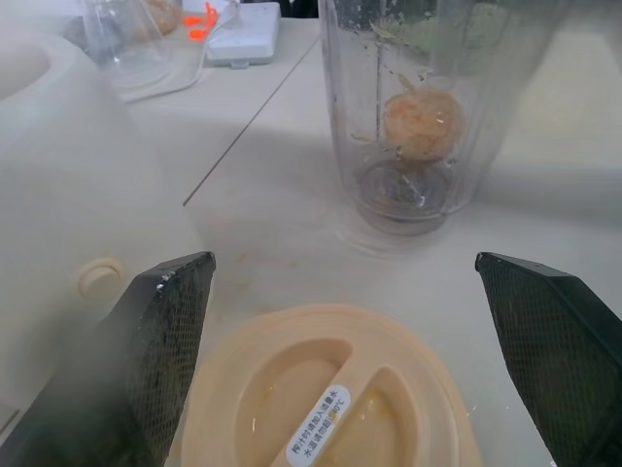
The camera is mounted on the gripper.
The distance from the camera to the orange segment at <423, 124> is 7.9 in.
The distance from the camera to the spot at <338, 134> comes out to 9.2 in.
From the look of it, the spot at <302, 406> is 6.8 in from the camera.
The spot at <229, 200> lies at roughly 12.2 in from the camera.
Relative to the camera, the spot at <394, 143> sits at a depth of 8.4 in.
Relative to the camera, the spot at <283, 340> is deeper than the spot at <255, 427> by 1.0 in.
